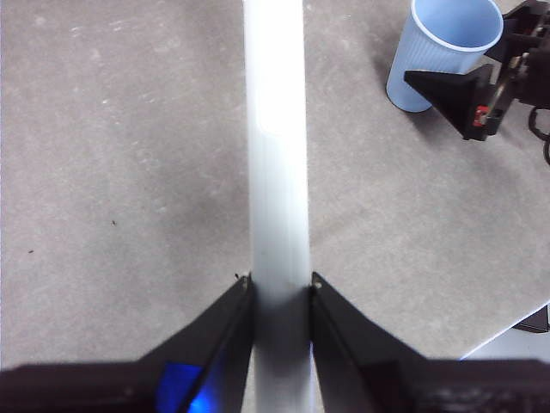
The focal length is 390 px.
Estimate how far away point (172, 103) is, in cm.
41.7
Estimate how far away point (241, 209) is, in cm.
37.8
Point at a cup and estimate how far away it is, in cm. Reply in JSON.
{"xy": [448, 33], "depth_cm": 40.0}
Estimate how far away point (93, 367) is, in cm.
5.7
